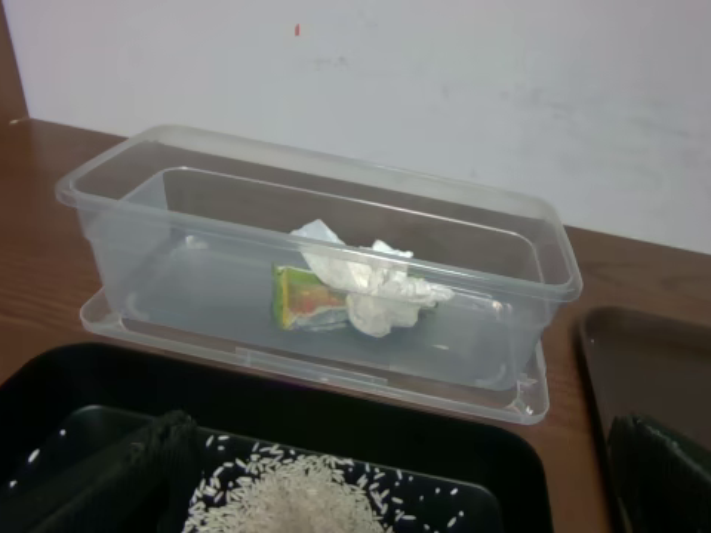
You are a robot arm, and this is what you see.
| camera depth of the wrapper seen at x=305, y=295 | 311 millimetres. |
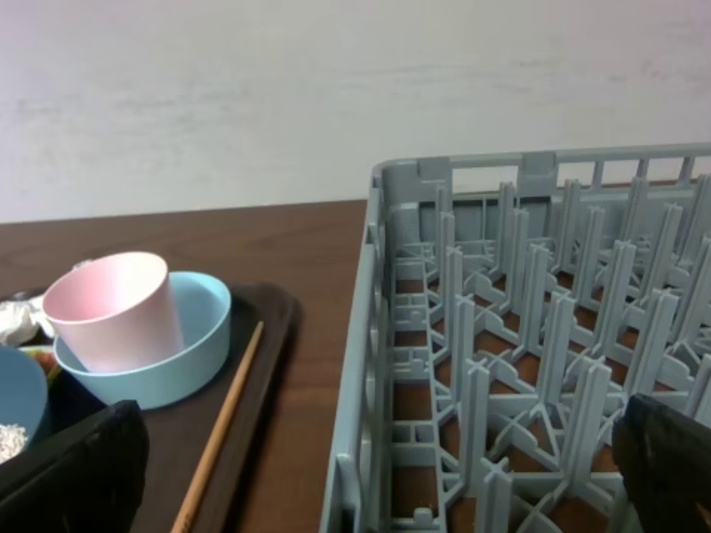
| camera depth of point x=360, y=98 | 554 millimetres. |
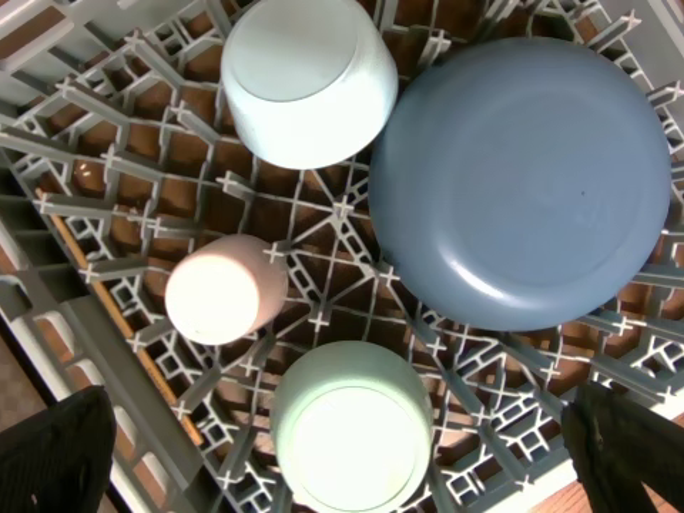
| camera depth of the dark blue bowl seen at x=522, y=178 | 276 millimetres. |
